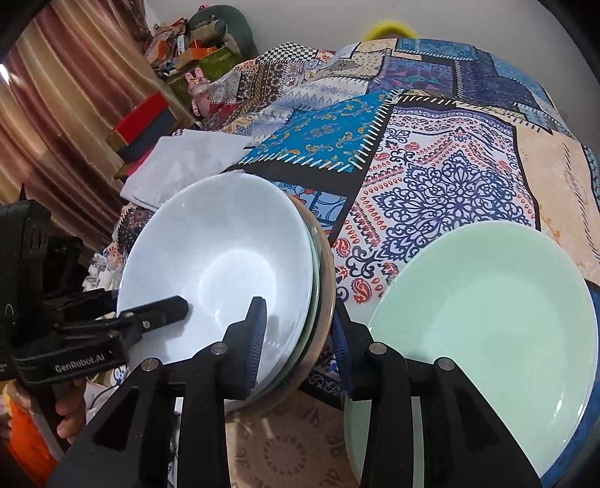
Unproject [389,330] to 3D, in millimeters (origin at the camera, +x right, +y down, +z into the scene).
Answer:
(47, 40, 102)

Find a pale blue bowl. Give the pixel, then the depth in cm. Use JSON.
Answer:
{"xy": [221, 270], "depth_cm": 16.0}

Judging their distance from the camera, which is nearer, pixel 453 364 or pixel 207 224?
pixel 453 364

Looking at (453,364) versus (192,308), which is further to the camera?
(192,308)

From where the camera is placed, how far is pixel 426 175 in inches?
6.76

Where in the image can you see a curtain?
(56,131)

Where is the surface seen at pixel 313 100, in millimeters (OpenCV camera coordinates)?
(42, -315, 419)

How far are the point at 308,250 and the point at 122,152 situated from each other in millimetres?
998

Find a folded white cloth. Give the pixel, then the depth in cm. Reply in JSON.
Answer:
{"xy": [188, 165], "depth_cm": 54.5}

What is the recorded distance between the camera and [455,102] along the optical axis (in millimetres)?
194

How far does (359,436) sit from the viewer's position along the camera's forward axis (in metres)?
0.077

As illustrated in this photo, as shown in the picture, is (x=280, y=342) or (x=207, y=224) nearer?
(x=280, y=342)

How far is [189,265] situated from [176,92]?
159.5 centimetres

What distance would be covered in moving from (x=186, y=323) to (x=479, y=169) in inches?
10.62

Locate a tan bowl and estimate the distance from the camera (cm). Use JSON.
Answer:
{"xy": [326, 285], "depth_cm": 10.4}

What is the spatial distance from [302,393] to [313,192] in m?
0.158

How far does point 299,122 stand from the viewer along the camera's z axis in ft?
0.871

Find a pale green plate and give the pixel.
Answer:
(488, 319)

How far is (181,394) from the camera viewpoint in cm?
6.5

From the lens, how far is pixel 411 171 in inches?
7.10

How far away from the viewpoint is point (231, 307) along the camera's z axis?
147 mm

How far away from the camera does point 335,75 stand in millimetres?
412
